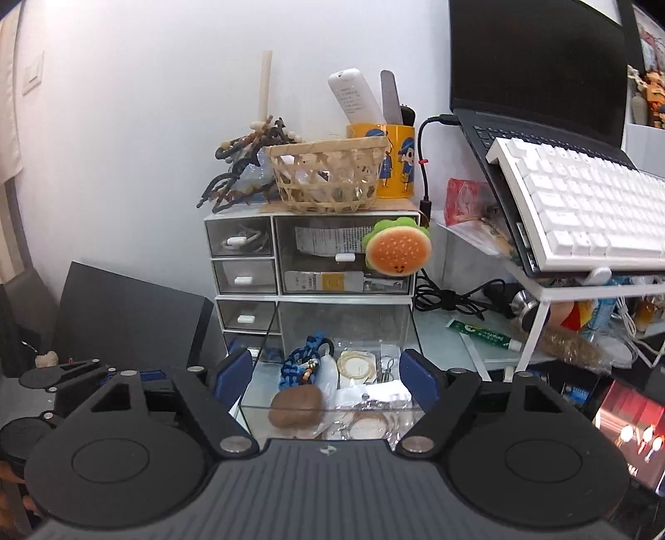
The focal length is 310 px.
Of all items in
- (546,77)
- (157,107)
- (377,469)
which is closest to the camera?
(377,469)

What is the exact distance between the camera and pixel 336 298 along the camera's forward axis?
11.43 inches

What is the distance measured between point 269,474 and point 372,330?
27.8cm

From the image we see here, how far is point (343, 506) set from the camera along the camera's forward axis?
40 mm

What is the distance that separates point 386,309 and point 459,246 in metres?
0.183

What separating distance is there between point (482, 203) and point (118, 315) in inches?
21.06

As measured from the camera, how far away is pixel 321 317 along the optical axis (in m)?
0.317

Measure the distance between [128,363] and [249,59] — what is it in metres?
0.466

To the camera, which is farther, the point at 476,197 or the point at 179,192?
the point at 179,192

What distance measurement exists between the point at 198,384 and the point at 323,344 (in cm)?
22.8

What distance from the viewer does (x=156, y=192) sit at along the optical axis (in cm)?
45.8

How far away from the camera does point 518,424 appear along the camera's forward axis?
0.184ft

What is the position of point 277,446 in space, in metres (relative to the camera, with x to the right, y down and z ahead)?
(-0.011, 0.033, 0.055)

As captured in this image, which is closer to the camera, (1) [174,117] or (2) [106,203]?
(1) [174,117]

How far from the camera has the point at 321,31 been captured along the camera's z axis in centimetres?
29.6

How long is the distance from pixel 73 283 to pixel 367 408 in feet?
1.799

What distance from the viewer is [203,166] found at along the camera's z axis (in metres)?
0.423

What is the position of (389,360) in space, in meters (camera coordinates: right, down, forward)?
(0.063, 0.084, 0.317)

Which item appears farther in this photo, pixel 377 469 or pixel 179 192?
pixel 179 192

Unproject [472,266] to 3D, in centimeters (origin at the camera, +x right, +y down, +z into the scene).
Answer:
(20.8, -2.2, 41.8)

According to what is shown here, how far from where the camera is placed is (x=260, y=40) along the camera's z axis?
313 millimetres

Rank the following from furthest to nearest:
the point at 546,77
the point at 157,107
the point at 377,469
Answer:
the point at 157,107 → the point at 546,77 → the point at 377,469

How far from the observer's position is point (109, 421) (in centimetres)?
5.3
